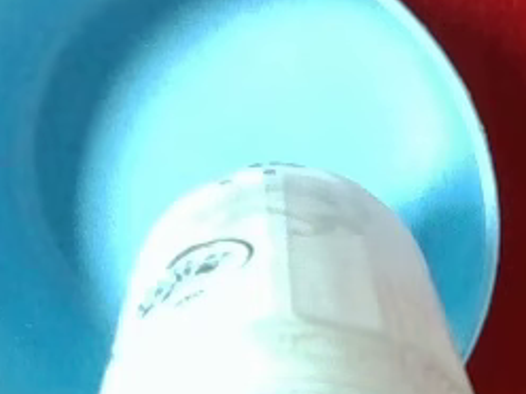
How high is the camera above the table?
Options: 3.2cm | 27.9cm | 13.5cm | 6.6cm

27.9cm

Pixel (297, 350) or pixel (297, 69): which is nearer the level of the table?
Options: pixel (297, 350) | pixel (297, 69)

pixel (297, 69)

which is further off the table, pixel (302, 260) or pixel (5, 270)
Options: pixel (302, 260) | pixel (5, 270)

pixel (302, 260)

